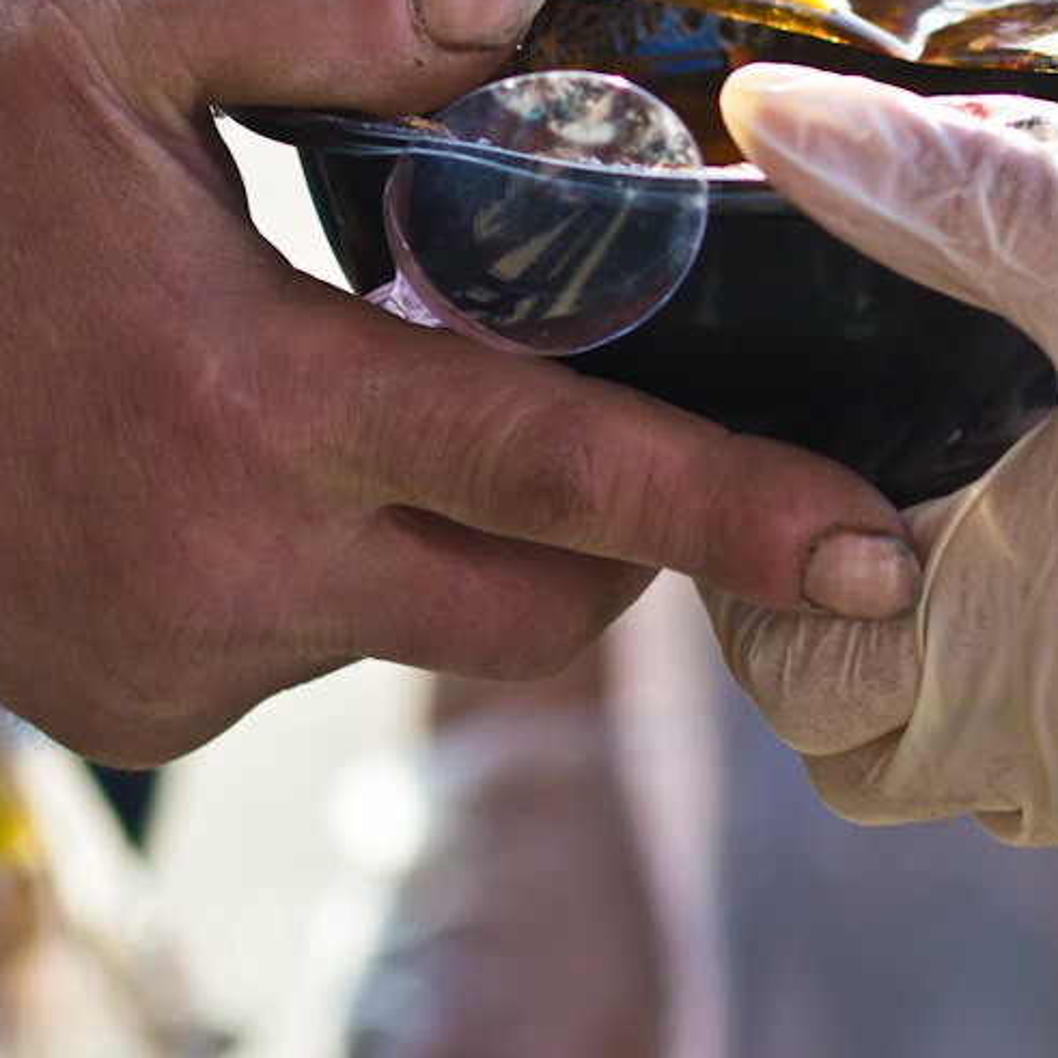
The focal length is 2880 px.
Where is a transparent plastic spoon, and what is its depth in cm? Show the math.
Location: (546, 212)
Opposite edges: (369, 296), (701, 158)
Size in pixels = √((701 - 369)² + (296 - 158)²) = 360 px
True size ≈ 4.1 cm
Distance = focal length × true size / size in pixels = 2880 × 4.1 / 360 = 32.8 cm
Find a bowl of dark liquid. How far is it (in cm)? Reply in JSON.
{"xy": [755, 253], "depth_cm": 33.6}
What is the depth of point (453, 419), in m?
0.353
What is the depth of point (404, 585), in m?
0.374
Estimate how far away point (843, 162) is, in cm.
32.9
